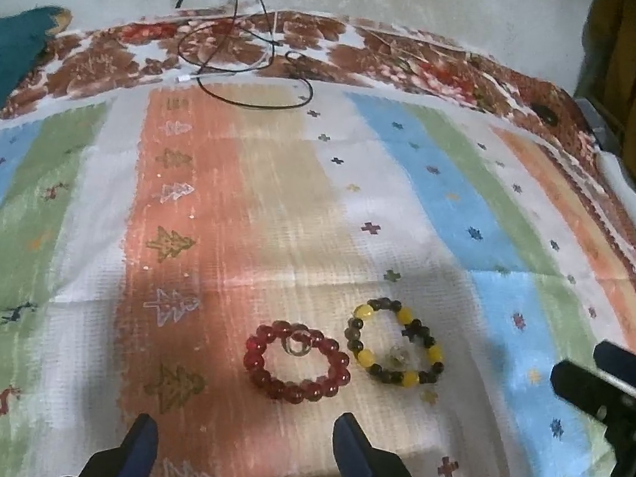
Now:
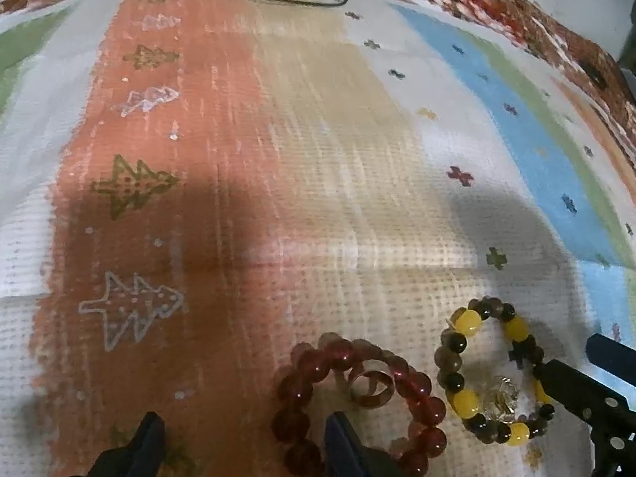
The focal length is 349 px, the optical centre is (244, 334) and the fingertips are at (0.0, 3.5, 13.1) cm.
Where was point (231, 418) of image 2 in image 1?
[223, 359]
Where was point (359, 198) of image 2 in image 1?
[298, 247]
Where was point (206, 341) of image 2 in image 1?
[211, 323]
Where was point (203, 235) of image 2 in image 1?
[210, 270]
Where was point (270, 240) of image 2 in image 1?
[245, 272]
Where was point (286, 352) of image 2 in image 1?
[254, 329]
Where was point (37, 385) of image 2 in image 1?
[117, 343]
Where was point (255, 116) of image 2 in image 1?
[239, 202]
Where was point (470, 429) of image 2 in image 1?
[371, 374]
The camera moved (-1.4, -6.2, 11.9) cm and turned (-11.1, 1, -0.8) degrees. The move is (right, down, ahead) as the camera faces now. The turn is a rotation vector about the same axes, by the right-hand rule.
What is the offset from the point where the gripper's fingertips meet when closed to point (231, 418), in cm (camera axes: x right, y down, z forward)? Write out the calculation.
Match in image 1: (223, 359)
Lens distortion: small
With the camera's turn undone = (223, 359) rotated by (11.1, -1, 0.8) degrees = (217, 291)
Disparity in y = 291 − 418 = -127 px
Pixels from centre = 291 − 334 = -43 px
Depth = (focal length × move down − pixels from centre × move ahead) ÷ disparity = (349 × (-6.2) − (-43) × 11.9) ÷ (-127) = (-2163.8 − (-511.7)) ÷ (-127) = -1652.1 ÷ (-127) = 13.0 cm
Right of the camera = (x − centre x) × depth ÷ focal length = (231 − 244) × 13.0 ÷ 349 = -0.5 cm
Down from the camera = (y − centre y) × depth ÷ focal length = (418 − 334) × 13.0 ÷ 349 = 3.1 cm
Offset = (right, down, depth) − fingertips = (-0.5, 3.1, 13.0) − (0.0, 3.5, 13.1) = (-0.5, -0.4, -0.1) cm
If I closed now, would that point be between the fingertips? yes
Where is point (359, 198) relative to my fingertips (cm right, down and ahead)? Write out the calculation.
Match in image 1: (298, 247)
Lens distortion: too large to triangulate
Depth by eye ≈ 15.9 cm
Right of the camera ≈ 5.8 cm
Down from the camera ≈ -6.9 cm
Offset = (right, down, depth) − fingertips = (5.8, -6.9, 15.9) − (0.0, 3.5, 13.1) = (5.8, -10.4, 2.8) cm
If I closed now, would that point be between the fingertips? no
